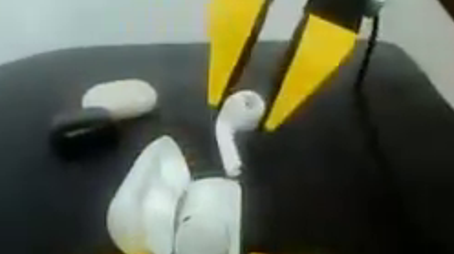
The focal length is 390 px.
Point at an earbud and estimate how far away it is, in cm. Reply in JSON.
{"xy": [238, 116], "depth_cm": 14.1}
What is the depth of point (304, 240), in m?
0.15
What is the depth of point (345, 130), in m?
0.26
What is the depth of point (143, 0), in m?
0.76
